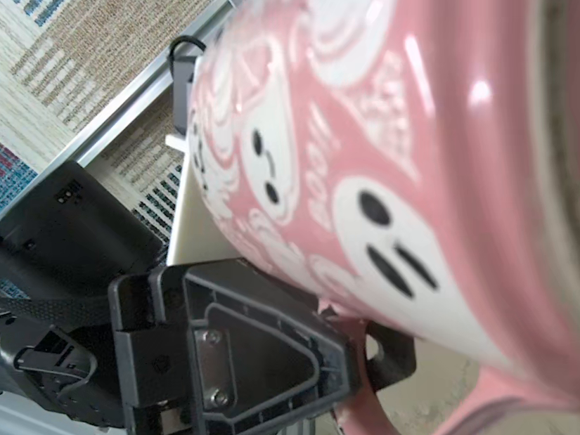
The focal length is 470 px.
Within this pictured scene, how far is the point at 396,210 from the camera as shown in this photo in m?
0.06

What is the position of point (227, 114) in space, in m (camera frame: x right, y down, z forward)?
(-0.011, -0.019, 0.102)

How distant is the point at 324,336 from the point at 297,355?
0.02 meters

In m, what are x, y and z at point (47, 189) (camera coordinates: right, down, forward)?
(-0.109, -0.010, 0.250)

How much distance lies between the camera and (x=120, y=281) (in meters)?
0.19

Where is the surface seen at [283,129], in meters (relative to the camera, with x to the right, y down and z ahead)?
(0.000, -0.013, 0.083)

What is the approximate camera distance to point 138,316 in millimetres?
194

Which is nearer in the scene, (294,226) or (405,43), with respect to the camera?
(405,43)

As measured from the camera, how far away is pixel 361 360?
134 mm

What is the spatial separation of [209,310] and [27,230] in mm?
119

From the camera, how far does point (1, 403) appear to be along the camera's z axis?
437 millimetres

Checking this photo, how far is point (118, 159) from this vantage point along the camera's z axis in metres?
0.68

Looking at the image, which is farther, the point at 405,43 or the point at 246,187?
the point at 246,187

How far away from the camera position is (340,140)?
0.07m

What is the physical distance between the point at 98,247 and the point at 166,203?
45.3cm

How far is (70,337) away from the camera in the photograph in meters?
0.29

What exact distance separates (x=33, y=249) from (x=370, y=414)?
186mm

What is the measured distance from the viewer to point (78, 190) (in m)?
0.26

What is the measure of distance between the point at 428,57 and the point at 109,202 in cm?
24.0
